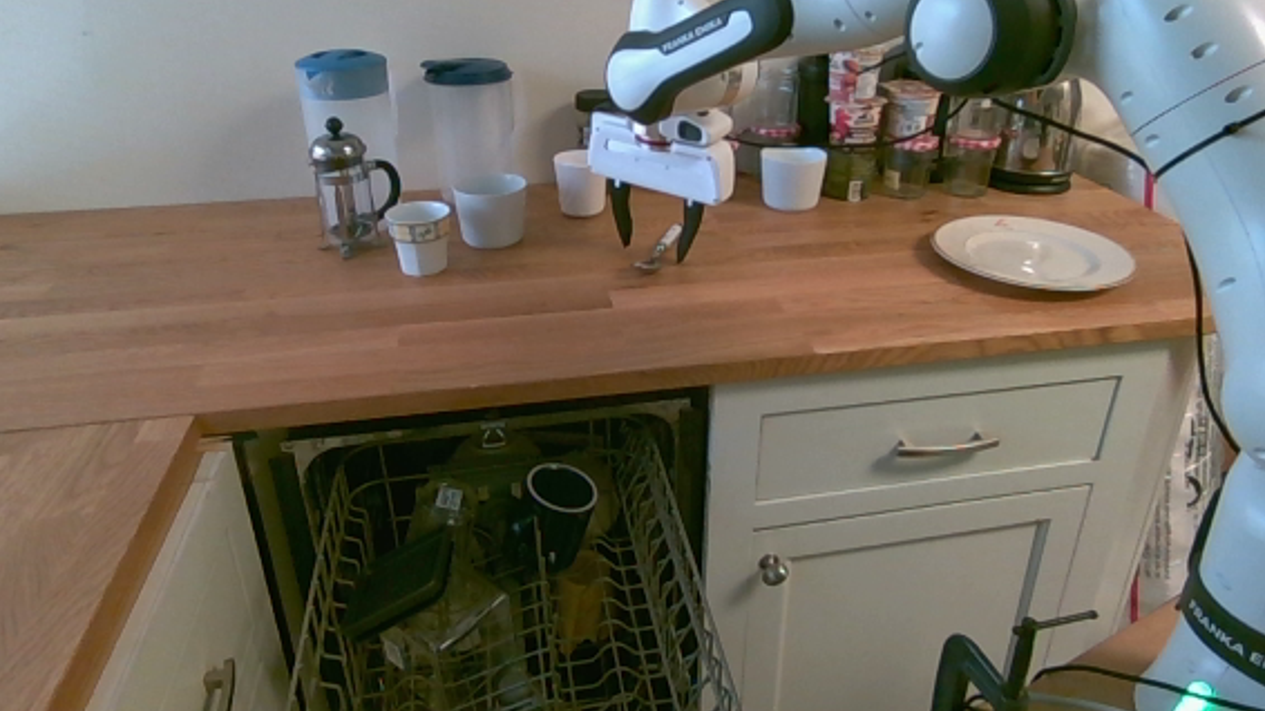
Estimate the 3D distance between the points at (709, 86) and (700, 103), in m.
0.022
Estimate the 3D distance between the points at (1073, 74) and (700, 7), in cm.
43.8
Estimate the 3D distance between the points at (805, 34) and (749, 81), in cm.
18.9
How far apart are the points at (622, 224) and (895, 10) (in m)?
0.529
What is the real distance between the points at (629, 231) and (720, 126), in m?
0.213
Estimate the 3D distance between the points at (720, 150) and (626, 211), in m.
0.172
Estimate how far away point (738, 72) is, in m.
0.977
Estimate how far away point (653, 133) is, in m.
1.080
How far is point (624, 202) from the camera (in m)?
1.186
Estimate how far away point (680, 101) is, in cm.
94.2
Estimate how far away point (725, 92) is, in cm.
98.1
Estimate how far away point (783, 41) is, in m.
0.813
